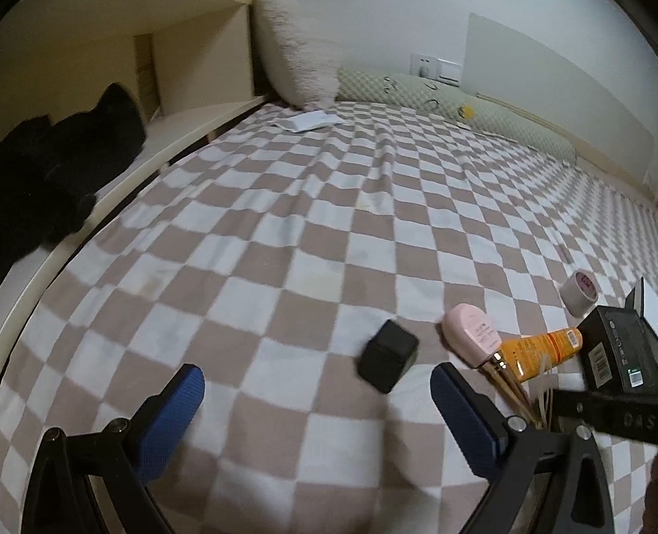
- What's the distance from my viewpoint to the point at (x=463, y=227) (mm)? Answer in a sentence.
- The point at (x=463, y=227) is at a depth of 269 mm.
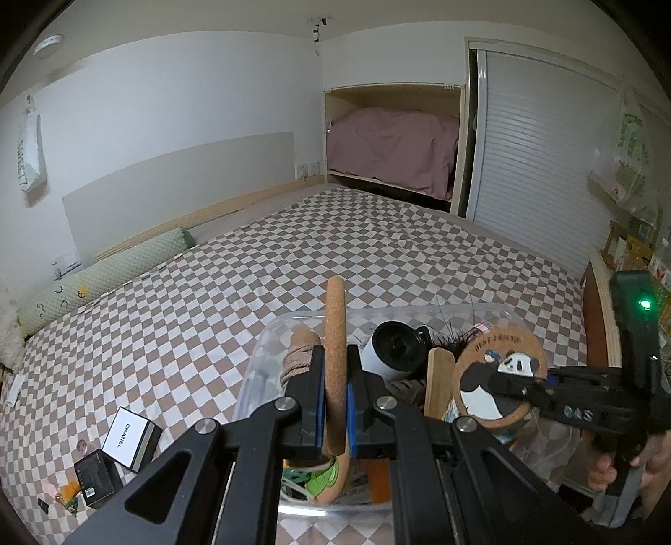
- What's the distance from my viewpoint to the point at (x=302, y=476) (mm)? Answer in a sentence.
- The point at (x=302, y=476) is at a depth of 213 mm.
